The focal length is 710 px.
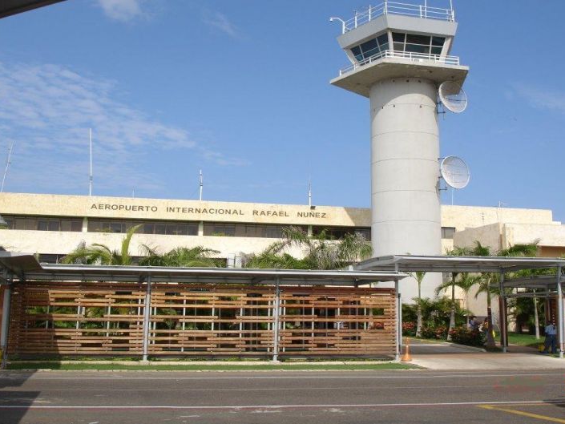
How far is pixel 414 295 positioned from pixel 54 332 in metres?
30.8

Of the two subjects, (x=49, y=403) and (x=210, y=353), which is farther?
(x=210, y=353)

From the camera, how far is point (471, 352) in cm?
3262

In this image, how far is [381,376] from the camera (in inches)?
856

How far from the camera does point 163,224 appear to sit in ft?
185

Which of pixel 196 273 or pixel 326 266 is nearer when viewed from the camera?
pixel 196 273

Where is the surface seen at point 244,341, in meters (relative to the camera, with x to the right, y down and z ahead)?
(-1.39, 4.80, 26.40)

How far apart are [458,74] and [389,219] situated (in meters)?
11.8

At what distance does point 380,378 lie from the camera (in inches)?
821

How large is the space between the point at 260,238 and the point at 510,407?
41700mm

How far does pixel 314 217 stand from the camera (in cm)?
5794

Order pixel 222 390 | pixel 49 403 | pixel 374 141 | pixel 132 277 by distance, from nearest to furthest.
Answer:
pixel 49 403 → pixel 222 390 → pixel 132 277 → pixel 374 141

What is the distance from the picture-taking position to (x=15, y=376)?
19878 mm

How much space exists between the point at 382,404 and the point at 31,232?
42.7 meters

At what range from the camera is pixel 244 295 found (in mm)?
26339

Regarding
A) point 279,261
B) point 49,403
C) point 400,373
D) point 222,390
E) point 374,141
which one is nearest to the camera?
point 49,403

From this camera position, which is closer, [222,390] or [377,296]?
[222,390]

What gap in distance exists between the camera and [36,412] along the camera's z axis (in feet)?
41.6

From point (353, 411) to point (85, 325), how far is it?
637 inches

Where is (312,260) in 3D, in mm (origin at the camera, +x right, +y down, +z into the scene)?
(1820, 2994, 43587)

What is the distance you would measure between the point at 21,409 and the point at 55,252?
40287mm

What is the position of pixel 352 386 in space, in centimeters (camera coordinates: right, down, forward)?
(179, 448, 1819)

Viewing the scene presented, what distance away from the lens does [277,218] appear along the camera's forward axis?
5728 centimetres
